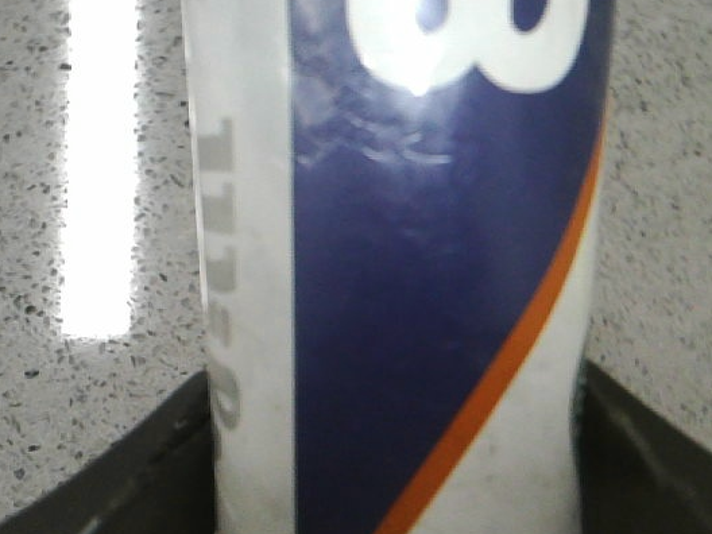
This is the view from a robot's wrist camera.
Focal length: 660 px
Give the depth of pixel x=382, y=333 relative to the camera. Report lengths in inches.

~3.0 inches

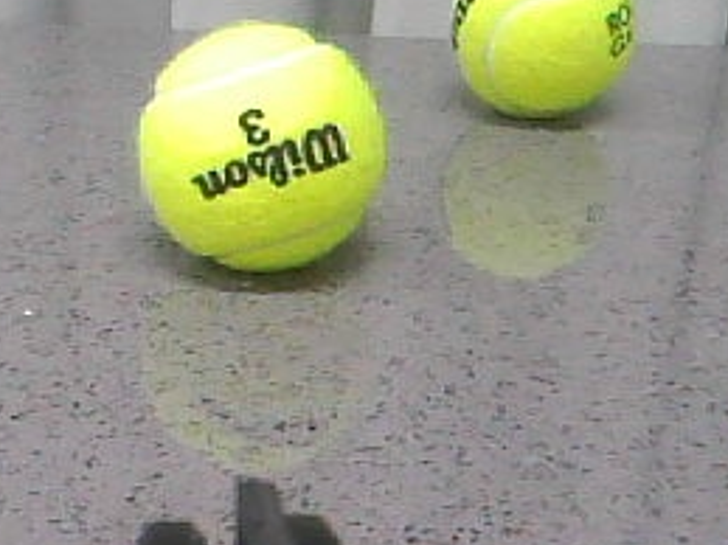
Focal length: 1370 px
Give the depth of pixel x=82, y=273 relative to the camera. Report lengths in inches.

~15.9 inches

